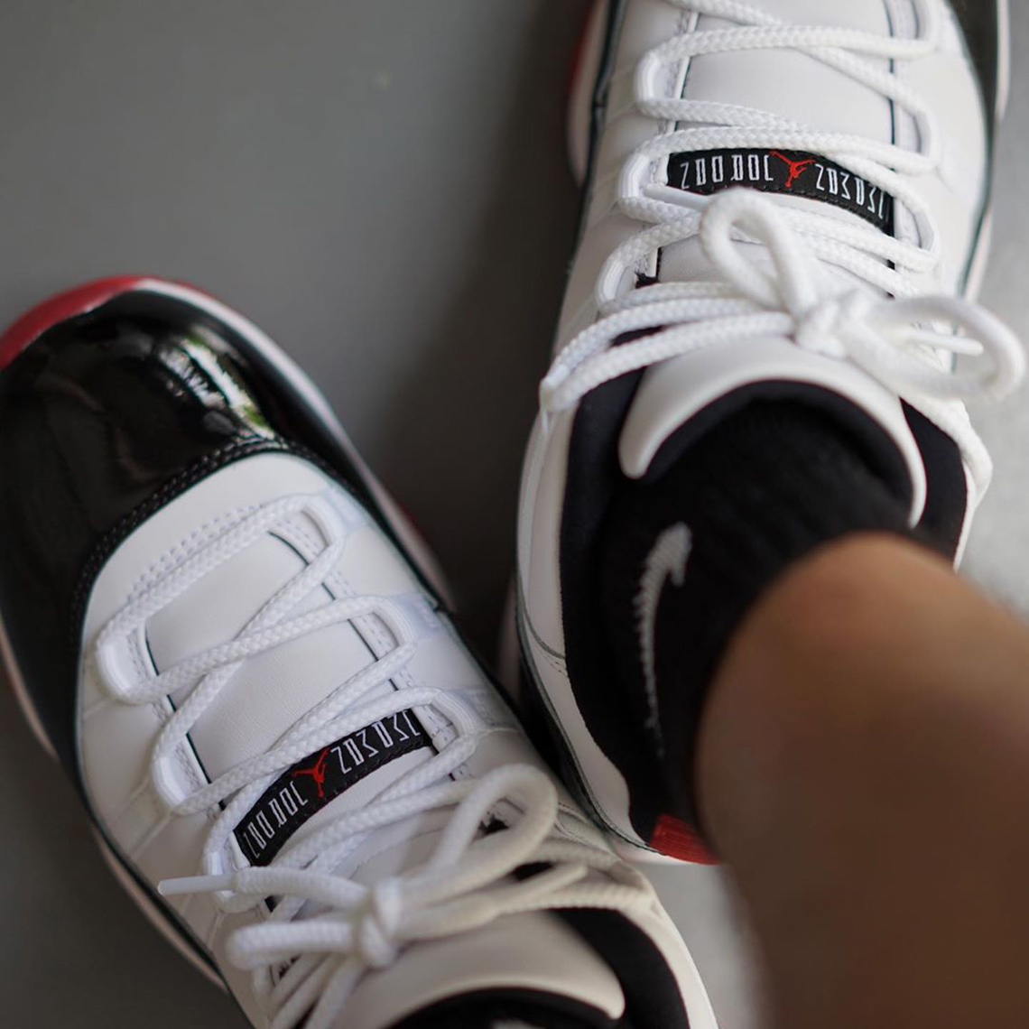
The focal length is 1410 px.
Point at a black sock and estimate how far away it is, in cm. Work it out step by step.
Position in the image: (725, 552)
Edge pixels: (629, 691), (820, 413)
Size in pixels = √((820 - 629)² + (691 - 413)²) = 337 px
True size ≈ 7.4 cm
Depth = focal length · true size / size in pixels = 1410 · 7.4 / 337 = 31.0 cm
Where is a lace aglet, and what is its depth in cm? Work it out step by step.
Position in the image: (195, 885)
Edge pixels: (157, 888), (234, 881)
Size in pixels = √((234 - 157)² + (888 - 881)²) = 77 px
True size ≈ 2.0 cm
Depth = focal length · true size / size in pixels = 1410 · 2.0 / 77 = 36.6 cm
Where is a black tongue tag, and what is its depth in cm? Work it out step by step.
Position in the image: (781, 179)
Edge pixels: (668, 159), (894, 202)
Size in pixels = √((894 - 668)² + (202 - 159)²) = 230 px
True size ≈ 6.3 cm
Depth = focal length · true size / size in pixels = 1410 · 6.3 / 230 = 38.6 cm
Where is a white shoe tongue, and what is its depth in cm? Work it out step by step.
Position in the image: (282, 697)
Edge pixels: (220, 567), (335, 808)
Size in pixels = √((335 - 220)² + (808 - 567)²) = 267 px
True size ≈ 7.4 cm
Depth = focal length · true size / size in pixels = 1410 · 7.4 / 267 = 39.1 cm
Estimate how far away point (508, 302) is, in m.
0.468
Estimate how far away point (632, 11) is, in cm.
43.7
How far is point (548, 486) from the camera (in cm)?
35.1
